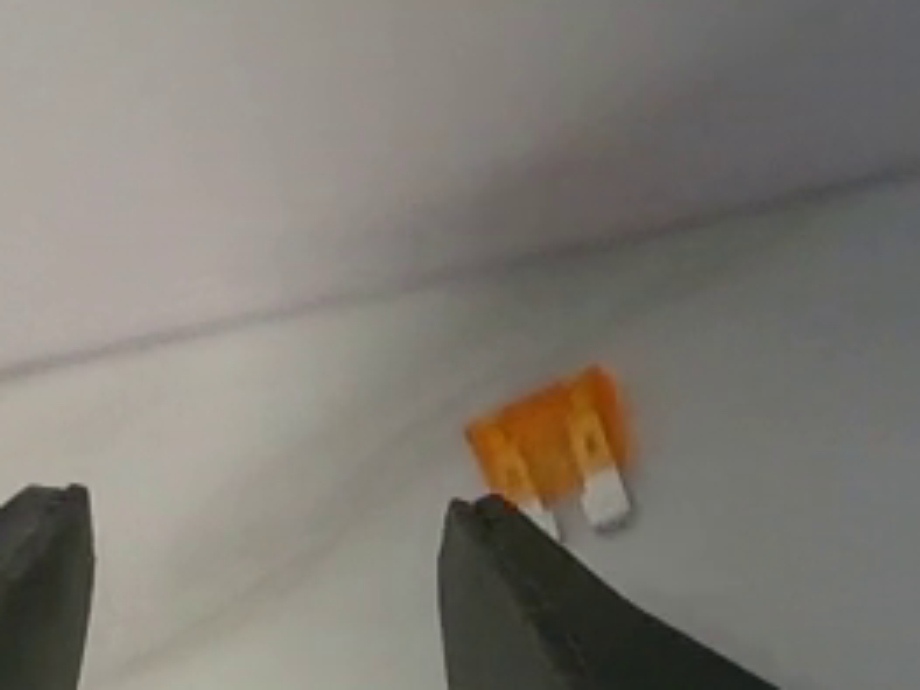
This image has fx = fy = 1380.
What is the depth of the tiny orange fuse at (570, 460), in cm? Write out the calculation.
True size ~ 1.8 cm
Edge pixels: (490, 490), (631, 438)
Size in the image = sqrt((631 - 490)**2 + (490 - 438)**2) = 150 px
Depth = focal length * true size / size in the image = 1380 * 1.8 / 150 = 16.6 cm
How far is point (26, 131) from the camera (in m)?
0.176
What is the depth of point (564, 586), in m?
0.112
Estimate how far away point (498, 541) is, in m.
0.125
